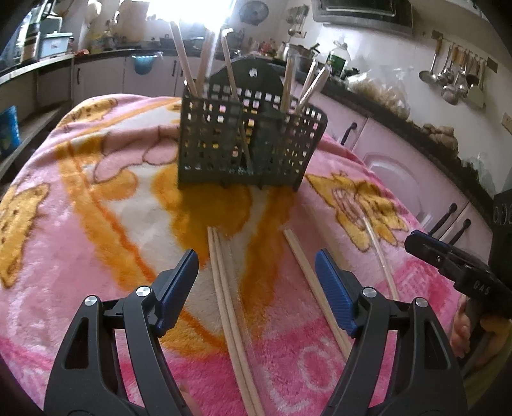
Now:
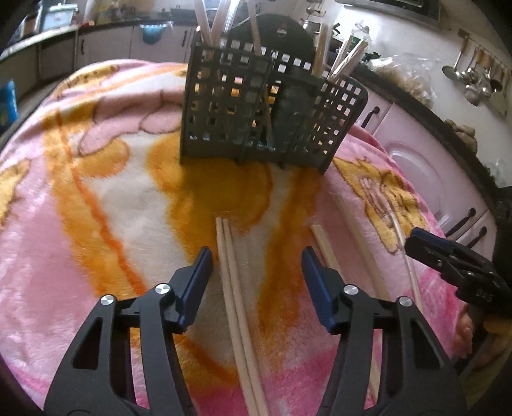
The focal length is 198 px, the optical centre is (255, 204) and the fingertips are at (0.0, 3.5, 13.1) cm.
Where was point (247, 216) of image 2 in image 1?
[231, 225]
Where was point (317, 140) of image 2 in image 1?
[289, 163]
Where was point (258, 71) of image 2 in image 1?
[233, 113]
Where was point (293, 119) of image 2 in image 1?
[265, 148]
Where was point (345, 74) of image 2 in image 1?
[309, 102]
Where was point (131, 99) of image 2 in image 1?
[133, 135]
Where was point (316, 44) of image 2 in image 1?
[284, 79]
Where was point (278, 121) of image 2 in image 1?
[256, 149]
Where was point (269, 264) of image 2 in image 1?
[249, 260]
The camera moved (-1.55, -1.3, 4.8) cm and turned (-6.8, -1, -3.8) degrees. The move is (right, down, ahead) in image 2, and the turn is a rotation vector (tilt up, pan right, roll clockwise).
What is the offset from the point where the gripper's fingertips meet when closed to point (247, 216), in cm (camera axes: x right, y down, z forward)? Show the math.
In image 1: (231, 225)
Lens distortion: small
Corrected for the turn = (231, 225) rotated by (6.8, 1, 3.8) degrees = (234, 200)
Disparity in y = 200 - 216 = -16 px
Pixels from centre = 200 - 204 = -4 px
Depth = (focal length × move down - pixels from centre × move ahead) / disparity = (198 × (-1.3) - (-4) × 4.8) / (-16) = (-257.4 - (-19.2)) / (-16) = -238.2 / (-16) = 14.9 cm
Right of the camera = (x - centre x) × depth / focal length = (247 - 255) × 14.9 / 198 = -0.6 cm
Down from the camera = (y - centre y) × depth / focal length = (216 - 204) × 14.9 / 198 = 0.9 cm
From the fingertips = (right, down, depth) - fingertips = (-0.6, 0.9, 14.9) - (0.0, 3.5, 13.1) = (-0.6, -2.6, 1.8) cm
Between the fingers? no
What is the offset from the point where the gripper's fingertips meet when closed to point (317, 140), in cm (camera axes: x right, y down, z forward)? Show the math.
In image 1: (289, 163)
Lens distortion: too large to triangulate
Depth by eye ≈ 20.3 cm
Right of the camera ≈ 6.9 cm
Down from the camera ≈ -7.0 cm
From the fingertips = (right, down, depth) - fingertips = (6.9, -7.0, 20.3) - (0.0, 3.5, 13.1) = (6.9, -10.5, 7.2) cm
Between the fingers? no
